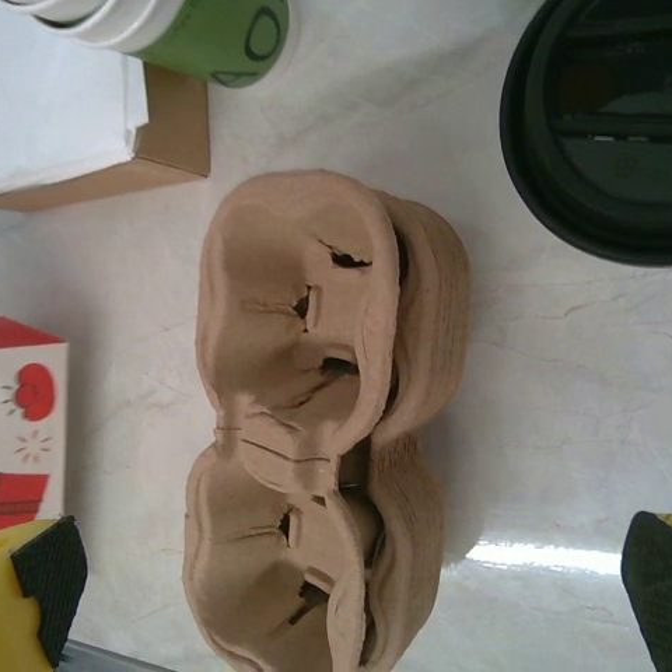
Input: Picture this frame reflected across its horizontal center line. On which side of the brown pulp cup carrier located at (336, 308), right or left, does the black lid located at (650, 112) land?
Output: Right.
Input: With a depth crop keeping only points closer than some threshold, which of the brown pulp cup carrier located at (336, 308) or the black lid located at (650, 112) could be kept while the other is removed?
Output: The black lid.
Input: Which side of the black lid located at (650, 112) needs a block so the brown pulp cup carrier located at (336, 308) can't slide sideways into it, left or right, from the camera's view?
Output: Left.
